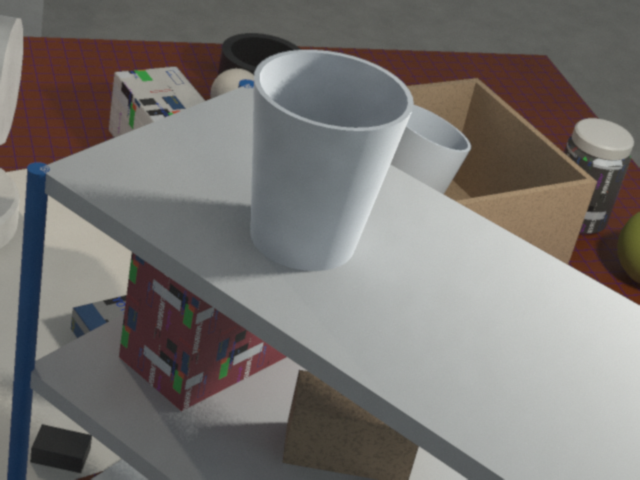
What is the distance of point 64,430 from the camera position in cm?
100.6

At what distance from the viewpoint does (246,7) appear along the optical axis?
3699 mm

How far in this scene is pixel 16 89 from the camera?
1.177 meters

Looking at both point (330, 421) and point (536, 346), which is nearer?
point (536, 346)

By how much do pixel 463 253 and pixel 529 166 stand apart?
0.579m

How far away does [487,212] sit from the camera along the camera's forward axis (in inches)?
47.17

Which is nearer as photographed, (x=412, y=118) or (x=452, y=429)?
(x=452, y=429)

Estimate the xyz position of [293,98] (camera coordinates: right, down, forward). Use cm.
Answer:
(-1.4, -7.7, 73.1)

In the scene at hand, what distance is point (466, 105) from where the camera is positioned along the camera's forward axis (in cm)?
139.1

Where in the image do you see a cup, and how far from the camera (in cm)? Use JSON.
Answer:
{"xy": [319, 161], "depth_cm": 67.2}

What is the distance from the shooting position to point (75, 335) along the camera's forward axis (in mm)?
1121

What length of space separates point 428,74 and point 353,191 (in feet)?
3.206

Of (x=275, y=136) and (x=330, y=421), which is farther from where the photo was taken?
(x=330, y=421)

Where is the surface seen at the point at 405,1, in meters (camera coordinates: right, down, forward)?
(0.251, -0.701, 3.927)

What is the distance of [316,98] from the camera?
0.736 meters

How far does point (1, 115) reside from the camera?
43.88 inches

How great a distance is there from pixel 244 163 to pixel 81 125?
0.637m

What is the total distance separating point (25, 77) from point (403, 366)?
0.904 metres
